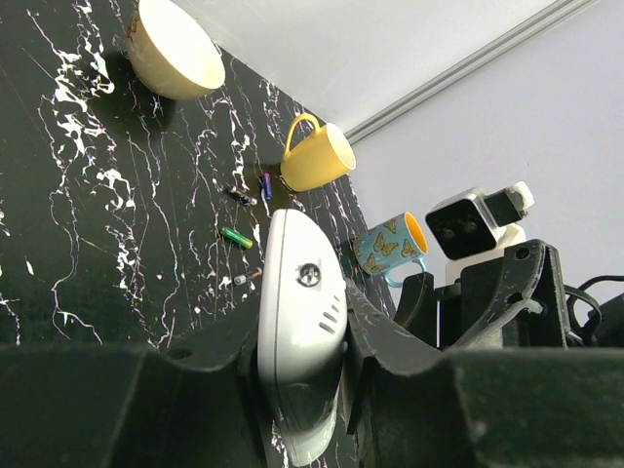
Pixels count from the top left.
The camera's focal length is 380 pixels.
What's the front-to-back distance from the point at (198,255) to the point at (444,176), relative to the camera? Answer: 437 mm
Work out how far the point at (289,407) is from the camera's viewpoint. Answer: 88 mm
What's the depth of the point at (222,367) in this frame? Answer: 62 mm
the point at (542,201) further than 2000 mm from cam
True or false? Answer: false
